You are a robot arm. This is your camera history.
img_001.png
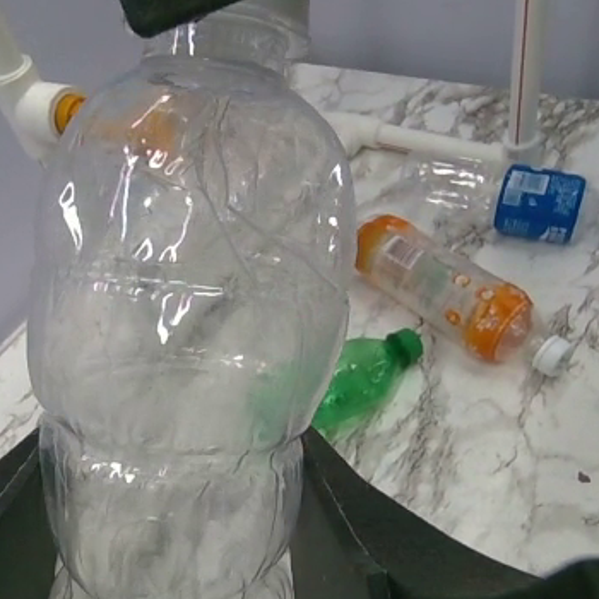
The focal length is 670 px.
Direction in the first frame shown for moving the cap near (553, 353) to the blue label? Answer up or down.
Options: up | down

up

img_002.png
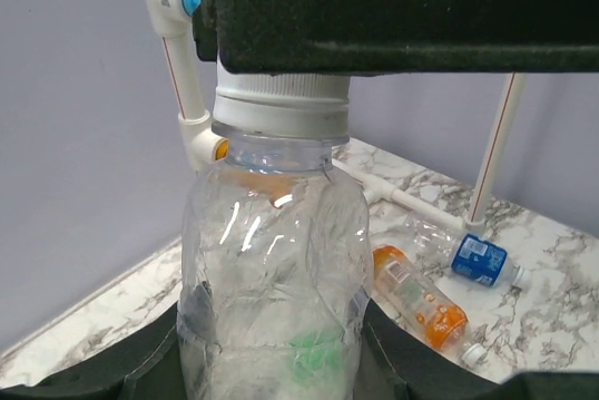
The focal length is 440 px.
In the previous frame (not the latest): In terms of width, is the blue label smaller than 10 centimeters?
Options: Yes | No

Yes

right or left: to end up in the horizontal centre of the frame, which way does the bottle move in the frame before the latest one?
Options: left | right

left

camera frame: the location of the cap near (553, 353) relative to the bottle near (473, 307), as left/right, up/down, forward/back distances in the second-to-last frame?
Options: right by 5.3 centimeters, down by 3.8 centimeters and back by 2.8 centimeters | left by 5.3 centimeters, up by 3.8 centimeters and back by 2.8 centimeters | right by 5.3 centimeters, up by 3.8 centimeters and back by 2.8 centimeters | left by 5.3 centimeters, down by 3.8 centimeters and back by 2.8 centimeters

right by 5.3 centimeters, down by 3.8 centimeters and back by 2.8 centimeters

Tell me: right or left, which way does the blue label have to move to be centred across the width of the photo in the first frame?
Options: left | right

left

